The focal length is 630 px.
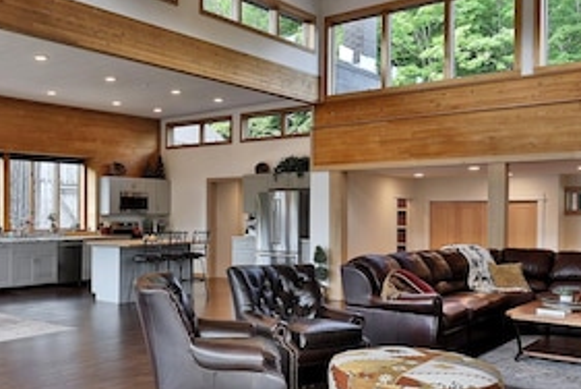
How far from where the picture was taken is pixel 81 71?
29.1 ft

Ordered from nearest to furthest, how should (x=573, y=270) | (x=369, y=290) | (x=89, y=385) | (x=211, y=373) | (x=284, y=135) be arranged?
1. (x=211, y=373)
2. (x=89, y=385)
3. (x=369, y=290)
4. (x=573, y=270)
5. (x=284, y=135)

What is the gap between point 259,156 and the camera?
1235cm

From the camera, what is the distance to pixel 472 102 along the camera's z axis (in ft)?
31.8

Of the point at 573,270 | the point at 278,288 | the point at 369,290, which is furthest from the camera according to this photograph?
the point at 573,270

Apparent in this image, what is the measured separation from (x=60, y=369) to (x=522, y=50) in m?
7.47

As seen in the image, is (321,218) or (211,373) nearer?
(211,373)

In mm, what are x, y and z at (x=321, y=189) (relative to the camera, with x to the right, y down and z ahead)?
(438, -70, 10924)

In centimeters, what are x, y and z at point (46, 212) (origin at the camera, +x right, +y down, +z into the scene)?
(-468, 33, 1149)

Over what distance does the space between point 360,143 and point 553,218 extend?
4090 millimetres

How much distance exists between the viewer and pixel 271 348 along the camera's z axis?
3.88 m

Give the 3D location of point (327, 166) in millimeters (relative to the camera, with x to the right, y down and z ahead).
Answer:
(528, -441, 10751)

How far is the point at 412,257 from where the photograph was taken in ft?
24.4

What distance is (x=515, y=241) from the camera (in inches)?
498

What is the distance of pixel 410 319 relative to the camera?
6128mm

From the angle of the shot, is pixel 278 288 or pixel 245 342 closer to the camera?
pixel 245 342

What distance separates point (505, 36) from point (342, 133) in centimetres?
261

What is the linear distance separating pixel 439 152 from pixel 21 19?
6285 mm

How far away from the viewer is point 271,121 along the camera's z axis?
12.4 meters

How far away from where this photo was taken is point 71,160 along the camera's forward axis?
11.8m

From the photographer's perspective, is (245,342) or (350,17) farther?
(350,17)

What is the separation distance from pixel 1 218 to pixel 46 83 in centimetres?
273

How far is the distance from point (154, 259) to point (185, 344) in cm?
580
